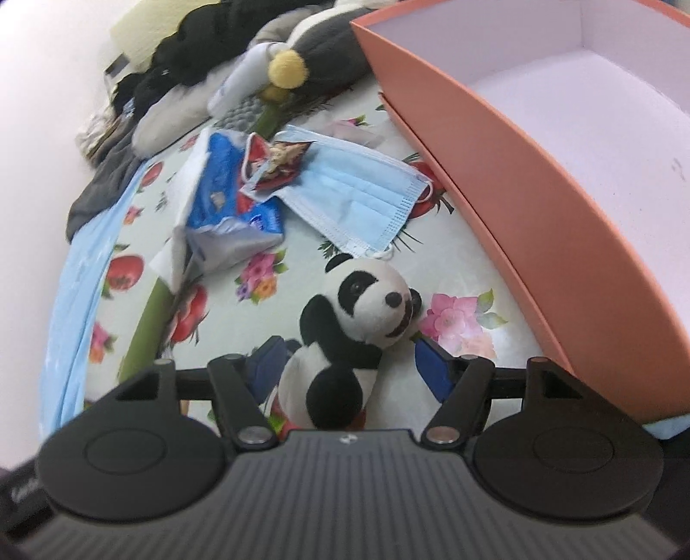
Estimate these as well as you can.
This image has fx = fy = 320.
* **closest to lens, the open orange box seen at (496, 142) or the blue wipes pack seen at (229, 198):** the open orange box
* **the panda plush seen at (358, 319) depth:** 6 inches
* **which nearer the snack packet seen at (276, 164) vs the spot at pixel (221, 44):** the snack packet seen at (276, 164)
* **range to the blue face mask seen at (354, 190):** 11 inches
